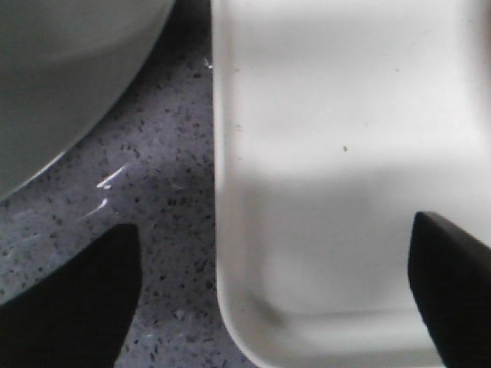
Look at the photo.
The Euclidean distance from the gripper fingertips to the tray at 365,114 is 75 mm.
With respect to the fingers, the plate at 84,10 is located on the left.
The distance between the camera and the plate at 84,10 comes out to 158 mm.
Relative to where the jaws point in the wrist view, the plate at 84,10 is 56 mm up.
